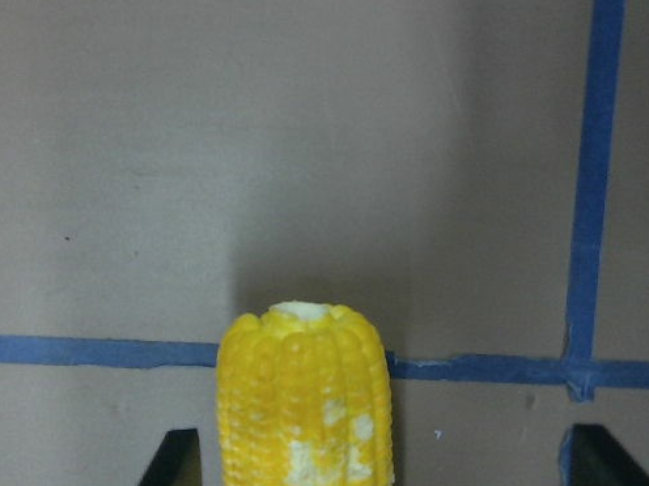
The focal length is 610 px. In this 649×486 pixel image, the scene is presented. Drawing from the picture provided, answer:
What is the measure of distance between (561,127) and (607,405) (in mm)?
96

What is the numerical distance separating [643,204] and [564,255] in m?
0.030

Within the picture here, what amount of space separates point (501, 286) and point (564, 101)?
0.206 ft

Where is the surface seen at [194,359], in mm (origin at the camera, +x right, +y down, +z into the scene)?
(-44, 40, 208)

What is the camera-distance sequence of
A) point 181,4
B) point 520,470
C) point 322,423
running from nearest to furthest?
point 322,423 < point 181,4 < point 520,470

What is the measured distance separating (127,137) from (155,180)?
0.64 inches

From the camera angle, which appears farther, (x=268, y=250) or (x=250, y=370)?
(x=268, y=250)

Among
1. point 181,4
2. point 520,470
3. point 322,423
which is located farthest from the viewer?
point 520,470

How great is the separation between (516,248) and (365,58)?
0.079 m

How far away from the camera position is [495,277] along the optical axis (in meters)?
0.200

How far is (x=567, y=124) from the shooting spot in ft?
0.626

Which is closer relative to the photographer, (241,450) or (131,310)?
(241,450)

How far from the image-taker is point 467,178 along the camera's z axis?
19.5 centimetres

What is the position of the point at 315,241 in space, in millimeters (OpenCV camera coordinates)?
(-3, -1, 200)

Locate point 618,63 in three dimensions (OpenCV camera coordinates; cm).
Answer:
(9.2, -5.6, 18.7)

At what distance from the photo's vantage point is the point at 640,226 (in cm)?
19.6

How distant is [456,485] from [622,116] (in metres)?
0.136

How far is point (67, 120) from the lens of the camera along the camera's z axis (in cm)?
19.5

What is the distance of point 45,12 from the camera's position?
0.189 metres

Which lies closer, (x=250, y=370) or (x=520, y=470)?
(x=250, y=370)

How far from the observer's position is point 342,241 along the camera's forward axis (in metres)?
0.199

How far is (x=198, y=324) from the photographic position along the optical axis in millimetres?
206

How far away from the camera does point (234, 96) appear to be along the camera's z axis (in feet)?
0.630
